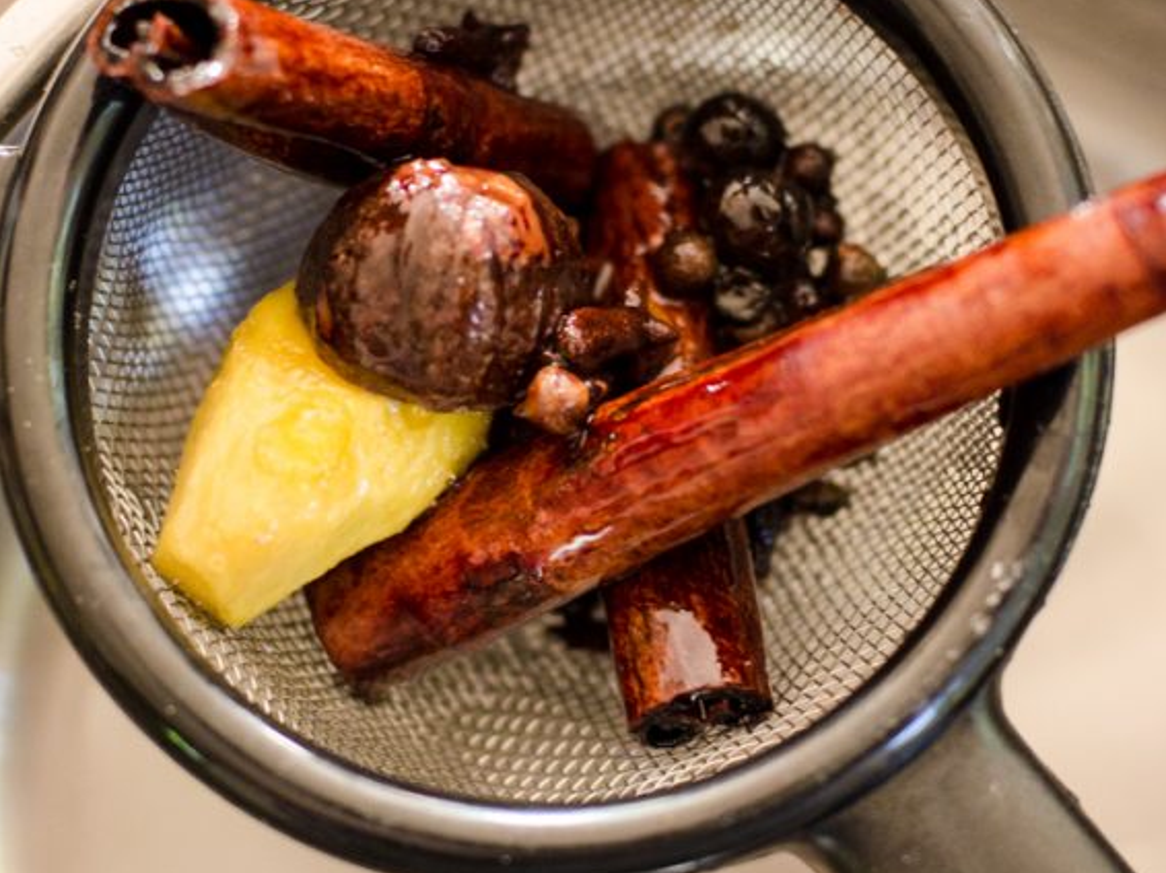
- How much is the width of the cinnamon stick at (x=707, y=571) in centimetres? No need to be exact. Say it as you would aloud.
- One centimetre
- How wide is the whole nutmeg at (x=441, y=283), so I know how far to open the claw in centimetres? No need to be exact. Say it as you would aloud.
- Two centimetres
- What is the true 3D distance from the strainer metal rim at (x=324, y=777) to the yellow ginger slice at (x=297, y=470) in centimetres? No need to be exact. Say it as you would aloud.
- Two centimetres
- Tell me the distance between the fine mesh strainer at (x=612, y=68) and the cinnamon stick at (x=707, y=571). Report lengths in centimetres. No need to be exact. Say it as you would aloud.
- Five centimetres
